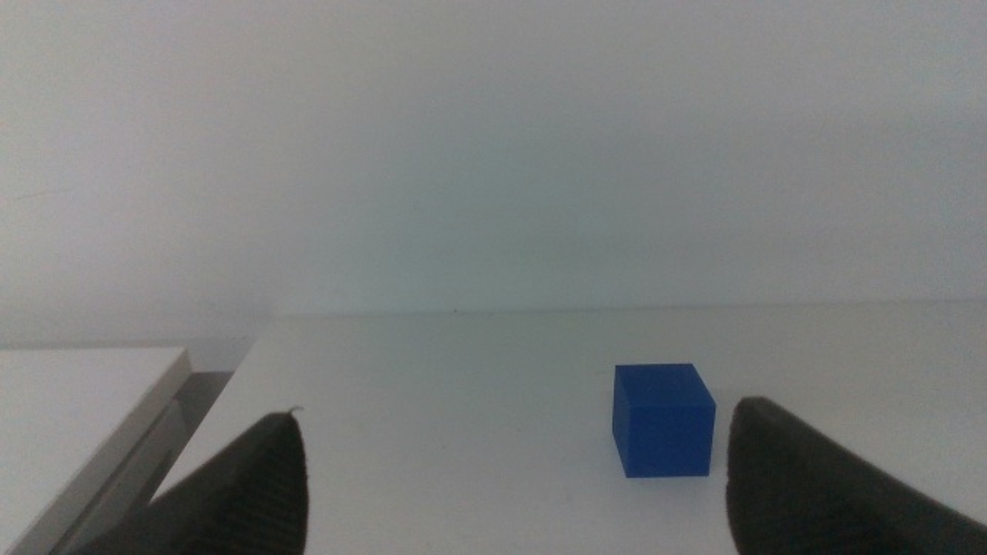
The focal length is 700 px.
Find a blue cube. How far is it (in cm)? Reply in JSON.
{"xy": [663, 400], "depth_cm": 41.6}
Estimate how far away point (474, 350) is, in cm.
58.8
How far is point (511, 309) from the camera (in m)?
0.66
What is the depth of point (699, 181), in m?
0.61
